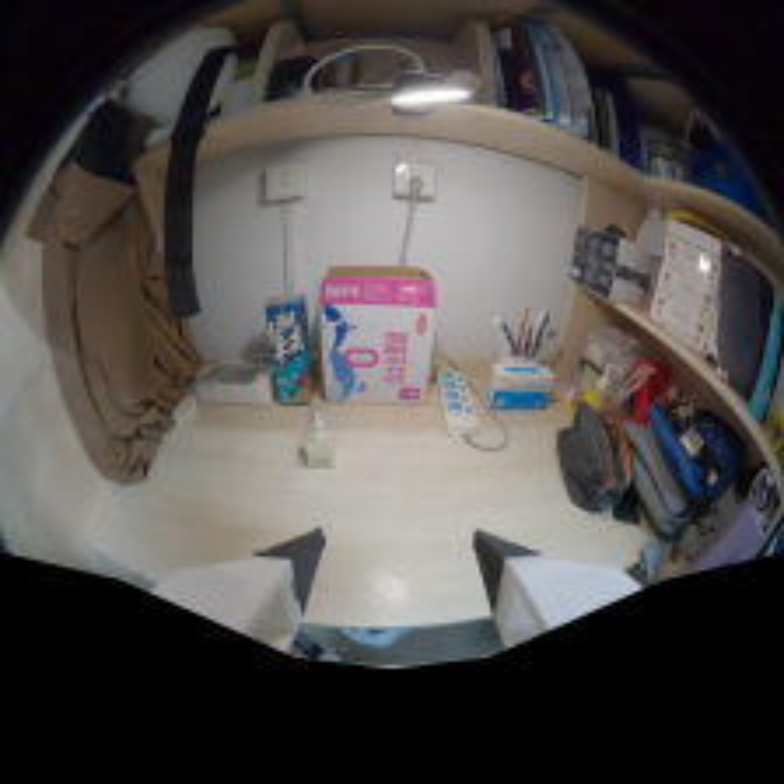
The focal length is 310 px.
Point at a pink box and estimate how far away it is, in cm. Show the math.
Location: (379, 334)
Edge pixels: (320, 336), (432, 336)
Apparent span = 432 - 320 = 112 px
Physical span ≈ 22.0 cm
Depth = focal length × physical span / apparent span = 310 × 22.0 / 112 = 60.9 cm
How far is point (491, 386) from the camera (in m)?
0.65
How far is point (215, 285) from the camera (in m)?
0.66
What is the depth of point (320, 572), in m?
0.35
